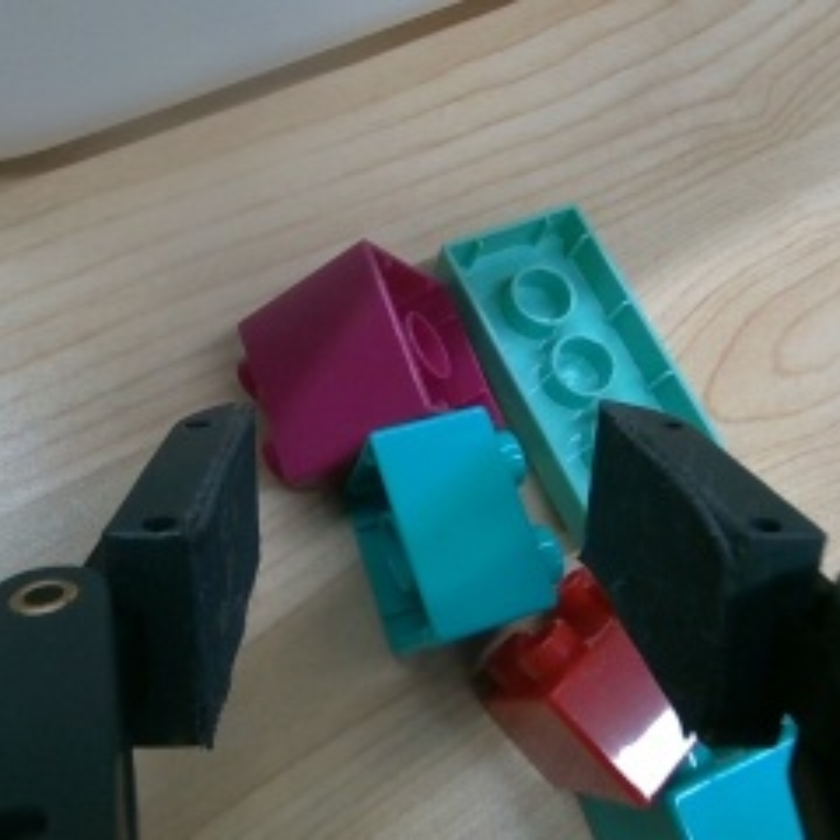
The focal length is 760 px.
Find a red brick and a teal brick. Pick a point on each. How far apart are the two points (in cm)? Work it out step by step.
Red brick: at (579, 687), depth ≈ 10.3 cm
Teal brick: at (449, 526), depth ≈ 10.9 cm
Gap across the image ≈ 2.7 cm
Depth gap = 10.9 - 10.3 = 0.6 cm
Distance = √(gap across the image² + depth gap²) = √(2.7² + 0.6²) = 2.8 cm
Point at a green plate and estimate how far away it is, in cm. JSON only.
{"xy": [561, 351], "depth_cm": 14.7}
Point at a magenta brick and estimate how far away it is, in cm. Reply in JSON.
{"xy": [355, 351], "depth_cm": 12.1}
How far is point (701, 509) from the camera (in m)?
0.07
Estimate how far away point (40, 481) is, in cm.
13.3
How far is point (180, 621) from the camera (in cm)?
7.2
